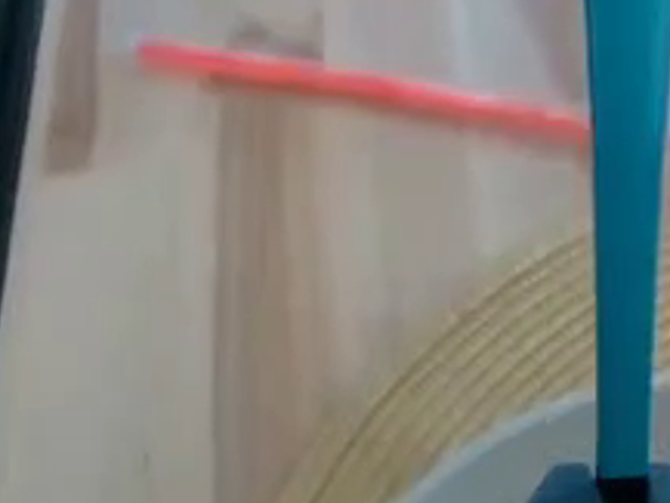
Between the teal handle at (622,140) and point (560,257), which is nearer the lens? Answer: The teal handle at (622,140) is closer.
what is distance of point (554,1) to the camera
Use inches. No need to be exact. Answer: Somewhere near 13 in.
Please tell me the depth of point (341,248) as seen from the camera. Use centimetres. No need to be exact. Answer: That's 30 cm.
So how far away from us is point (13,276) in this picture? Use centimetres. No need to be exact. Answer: Looks like 32 cm.
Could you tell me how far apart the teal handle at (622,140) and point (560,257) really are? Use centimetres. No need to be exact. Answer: Just about 20 cm.
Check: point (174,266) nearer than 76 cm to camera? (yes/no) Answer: Yes.
